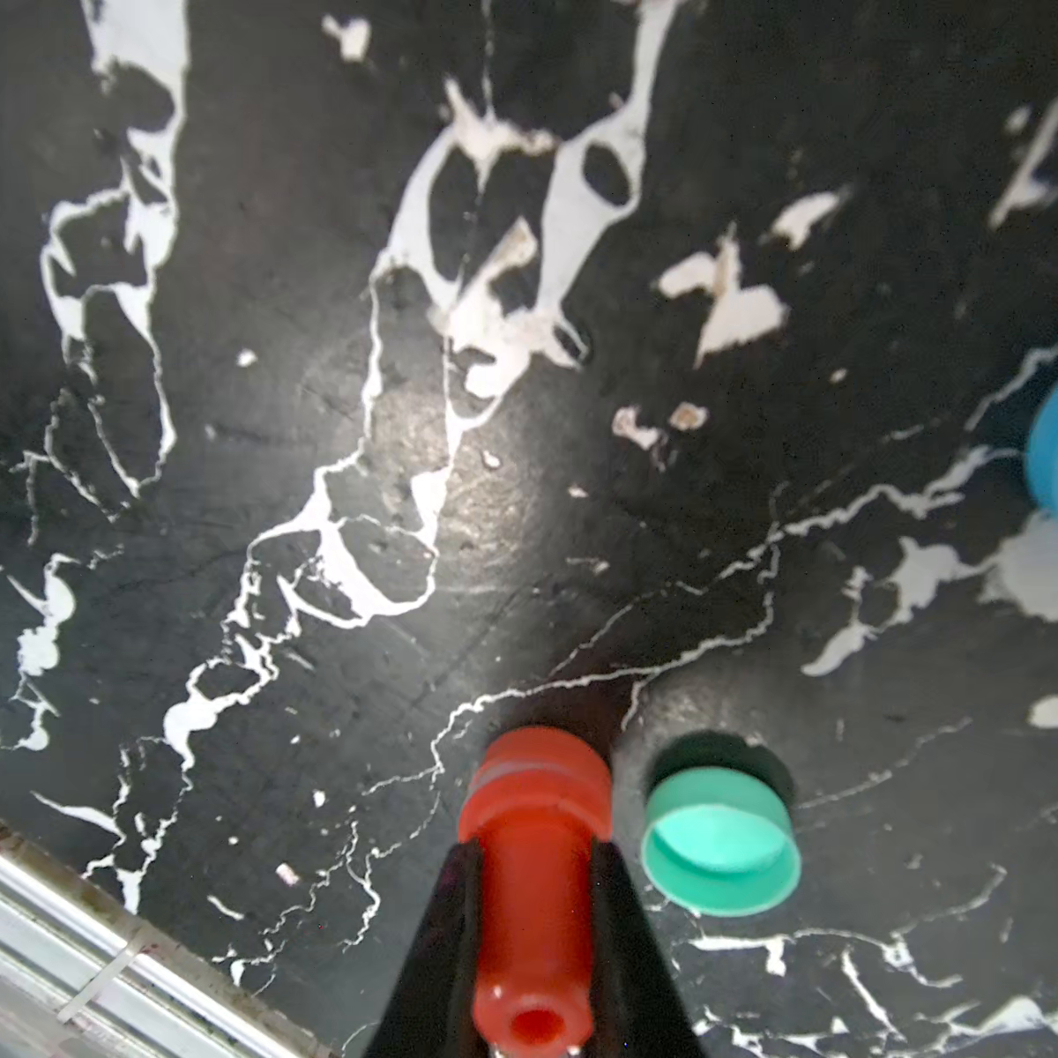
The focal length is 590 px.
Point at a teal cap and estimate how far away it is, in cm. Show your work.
Position in the image: (721, 857)
Opposite edges: (642, 841), (793, 841)
Span in pixels = 793 - 642 = 151 px
Physical span ≈ 2.6 cm
Depth = focal length * physical span / span in pixels = 590 * 2.6 / 151 = 10.2 cm
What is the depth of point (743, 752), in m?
0.100
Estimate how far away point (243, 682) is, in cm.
11.3
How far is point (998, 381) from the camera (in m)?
0.071
